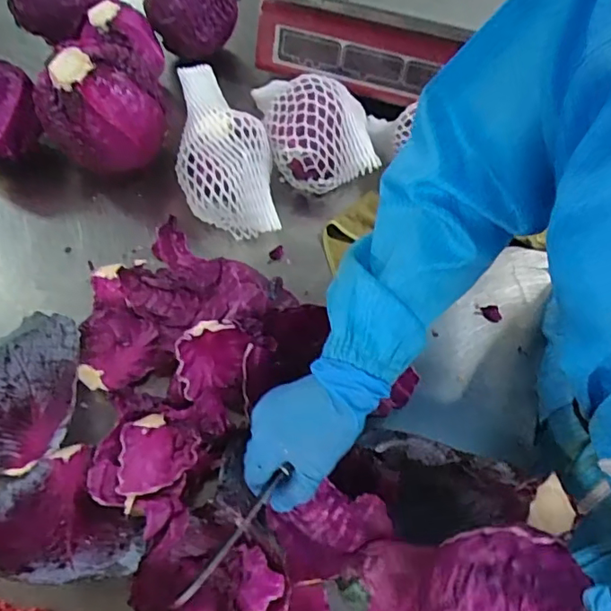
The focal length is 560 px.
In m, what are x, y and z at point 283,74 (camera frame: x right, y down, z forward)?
(-0.026, -0.286, 0.704)

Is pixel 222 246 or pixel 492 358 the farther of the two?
pixel 222 246

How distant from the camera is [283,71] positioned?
699 millimetres

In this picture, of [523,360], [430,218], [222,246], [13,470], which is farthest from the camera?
[222,246]

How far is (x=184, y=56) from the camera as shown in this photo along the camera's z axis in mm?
714

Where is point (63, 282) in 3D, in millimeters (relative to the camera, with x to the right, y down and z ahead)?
(-238, -23, 569)

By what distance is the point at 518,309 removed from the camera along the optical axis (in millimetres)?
544

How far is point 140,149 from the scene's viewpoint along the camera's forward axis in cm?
58.5

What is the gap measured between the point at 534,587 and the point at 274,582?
0.180 meters

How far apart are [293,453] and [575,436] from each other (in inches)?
8.98

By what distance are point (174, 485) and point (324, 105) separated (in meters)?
0.378

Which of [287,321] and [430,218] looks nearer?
[430,218]

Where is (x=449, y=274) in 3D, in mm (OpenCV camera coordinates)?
(104, -22, 398)

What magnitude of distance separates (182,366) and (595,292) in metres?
0.320

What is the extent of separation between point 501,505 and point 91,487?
320mm

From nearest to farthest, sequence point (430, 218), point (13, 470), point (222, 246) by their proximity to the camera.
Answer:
1. point (430, 218)
2. point (13, 470)
3. point (222, 246)

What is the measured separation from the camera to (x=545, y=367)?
19.07 inches

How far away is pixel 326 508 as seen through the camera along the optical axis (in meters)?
0.429

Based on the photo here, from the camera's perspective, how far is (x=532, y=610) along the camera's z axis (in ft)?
1.004

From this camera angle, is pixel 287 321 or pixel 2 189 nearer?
pixel 287 321

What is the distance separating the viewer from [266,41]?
28.01 inches

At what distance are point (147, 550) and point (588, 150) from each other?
0.372 metres

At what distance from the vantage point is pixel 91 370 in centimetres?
49.5
